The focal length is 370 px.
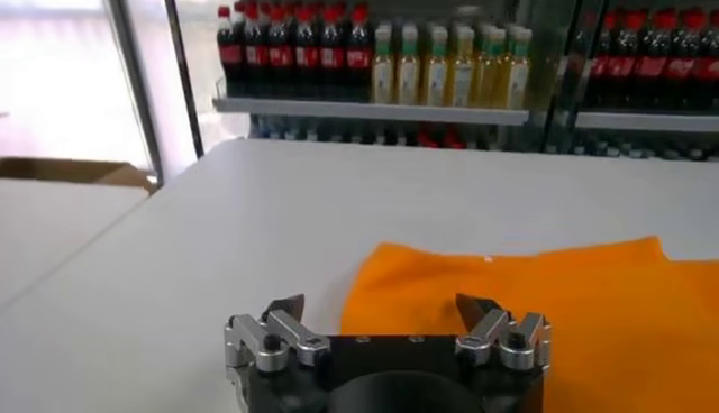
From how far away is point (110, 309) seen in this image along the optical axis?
26.8 cm

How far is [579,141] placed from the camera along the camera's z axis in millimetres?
1215

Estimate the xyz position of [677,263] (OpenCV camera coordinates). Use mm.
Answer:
(275, 44, 317)

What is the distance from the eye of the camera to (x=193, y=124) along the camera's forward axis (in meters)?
1.011

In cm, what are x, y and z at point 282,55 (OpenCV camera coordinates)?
(-20.7, -42.2, 99.6)

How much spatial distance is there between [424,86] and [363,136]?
303mm

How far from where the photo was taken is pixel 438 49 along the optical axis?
975mm

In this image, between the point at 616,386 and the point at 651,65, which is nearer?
the point at 616,386

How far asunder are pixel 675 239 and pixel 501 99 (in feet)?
2.436

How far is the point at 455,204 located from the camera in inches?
15.90

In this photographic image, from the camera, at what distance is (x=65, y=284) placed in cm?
28.9

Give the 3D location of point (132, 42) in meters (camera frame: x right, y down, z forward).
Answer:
(-1.013, -0.758, 1.635)

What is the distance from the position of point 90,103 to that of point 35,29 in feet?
1.163

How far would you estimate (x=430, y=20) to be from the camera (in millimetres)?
1127

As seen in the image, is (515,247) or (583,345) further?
(515,247)

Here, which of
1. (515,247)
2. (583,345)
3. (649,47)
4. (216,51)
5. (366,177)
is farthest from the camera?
(216,51)

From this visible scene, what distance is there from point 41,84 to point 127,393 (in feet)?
7.368

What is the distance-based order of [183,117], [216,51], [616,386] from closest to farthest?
[616,386]
[216,51]
[183,117]

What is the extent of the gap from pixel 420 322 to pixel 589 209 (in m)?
0.260

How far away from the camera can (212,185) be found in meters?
0.432

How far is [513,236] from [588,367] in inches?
5.71

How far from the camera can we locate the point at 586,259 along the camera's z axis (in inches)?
12.67

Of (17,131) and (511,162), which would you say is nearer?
(511,162)
